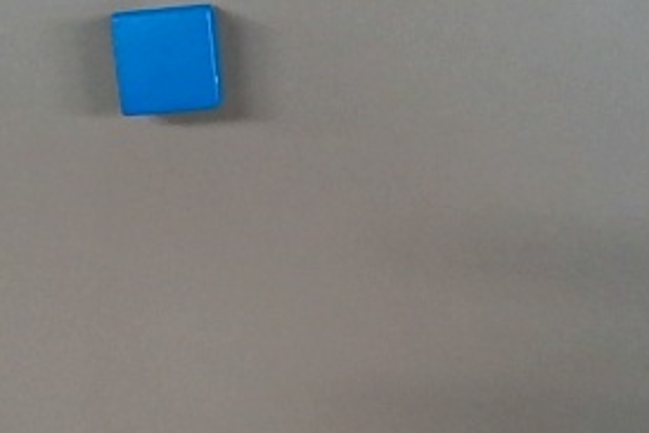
If this photo were printed on thin paper and viewed from the printed side, on which side would the blue block @ 169,43 be: right or left?
[A] right
[B] left
B

With pixel columns counted from the left edge, is the centre column minus the blue block @ 169,43's column negative or positive?
[A] positive
[B] negative
A

